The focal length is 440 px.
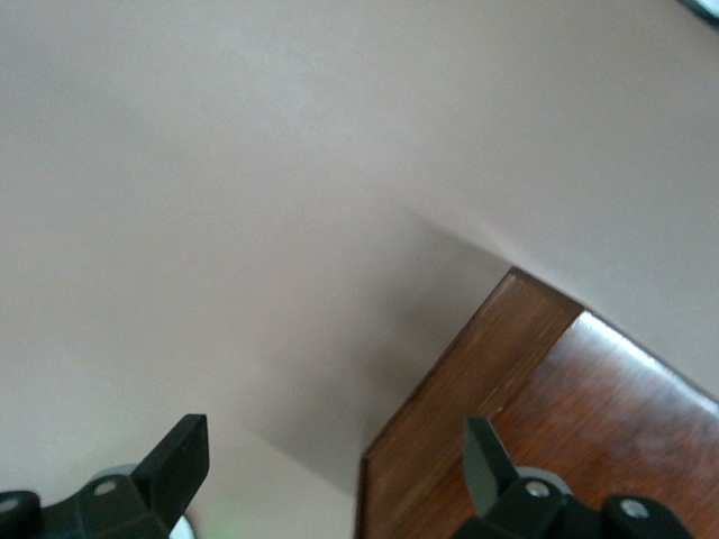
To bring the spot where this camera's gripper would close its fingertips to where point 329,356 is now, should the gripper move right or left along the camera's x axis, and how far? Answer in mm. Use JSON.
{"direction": "left", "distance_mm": 35}

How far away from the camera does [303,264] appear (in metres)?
0.577

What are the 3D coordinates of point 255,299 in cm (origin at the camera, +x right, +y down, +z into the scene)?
(-14.5, 3.4, 58.9)

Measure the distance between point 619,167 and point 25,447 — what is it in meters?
0.920

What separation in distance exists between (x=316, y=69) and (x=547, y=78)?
28.1 cm

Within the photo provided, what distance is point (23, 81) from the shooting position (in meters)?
0.552

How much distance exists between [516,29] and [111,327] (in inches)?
25.78

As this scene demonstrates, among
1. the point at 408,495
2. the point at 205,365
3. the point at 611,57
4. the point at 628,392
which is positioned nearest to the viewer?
the point at 628,392

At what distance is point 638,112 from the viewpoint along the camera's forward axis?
52.5 centimetres

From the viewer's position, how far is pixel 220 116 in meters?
0.549

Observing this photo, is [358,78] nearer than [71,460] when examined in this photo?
Yes

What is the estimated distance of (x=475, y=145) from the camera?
0.540m

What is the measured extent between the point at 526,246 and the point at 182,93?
1.570 feet

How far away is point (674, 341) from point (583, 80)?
36.0 centimetres

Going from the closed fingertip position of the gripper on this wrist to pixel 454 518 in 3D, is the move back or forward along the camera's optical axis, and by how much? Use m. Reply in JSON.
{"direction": "forward", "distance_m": 0.231}

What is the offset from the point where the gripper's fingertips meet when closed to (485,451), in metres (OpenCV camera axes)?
(0.046, -0.011, -0.039)

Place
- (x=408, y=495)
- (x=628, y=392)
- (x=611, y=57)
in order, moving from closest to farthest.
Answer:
(x=628, y=392)
(x=408, y=495)
(x=611, y=57)

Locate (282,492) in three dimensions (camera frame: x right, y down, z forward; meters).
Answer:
(-0.119, 0.323, 0.640)

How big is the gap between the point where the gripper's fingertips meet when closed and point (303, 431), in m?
0.490

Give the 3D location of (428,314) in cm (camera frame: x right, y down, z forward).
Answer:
(8.7, 5.4, 58.1)

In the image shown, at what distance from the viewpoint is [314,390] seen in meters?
0.608

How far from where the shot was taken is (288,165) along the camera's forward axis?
0.556m

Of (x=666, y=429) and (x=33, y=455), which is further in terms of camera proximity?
(x=33, y=455)

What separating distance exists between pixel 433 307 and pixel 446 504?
0.250 meters

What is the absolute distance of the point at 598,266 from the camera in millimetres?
560

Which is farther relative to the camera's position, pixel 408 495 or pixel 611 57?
pixel 611 57

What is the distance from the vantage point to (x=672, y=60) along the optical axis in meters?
0.513
